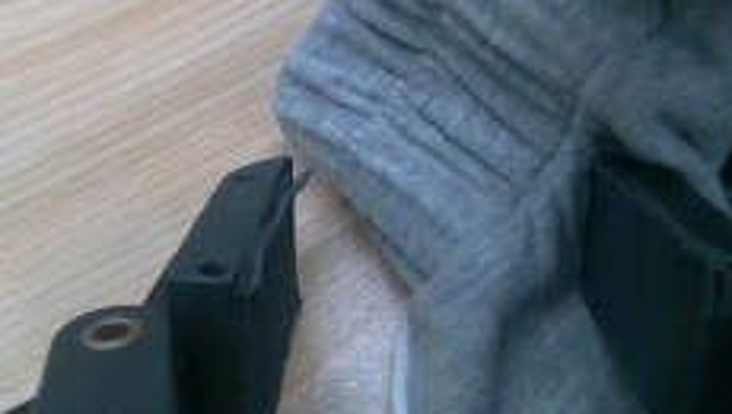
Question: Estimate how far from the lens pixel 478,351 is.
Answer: 8.6 cm from the camera.

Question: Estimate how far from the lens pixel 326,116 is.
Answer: 10.1 cm from the camera.

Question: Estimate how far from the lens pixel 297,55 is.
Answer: 10.8 cm from the camera.

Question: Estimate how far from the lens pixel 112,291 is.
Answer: 11.2 cm from the camera.

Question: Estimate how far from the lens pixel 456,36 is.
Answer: 9.8 cm from the camera.

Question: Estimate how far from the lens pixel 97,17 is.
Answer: 13.7 cm from the camera.

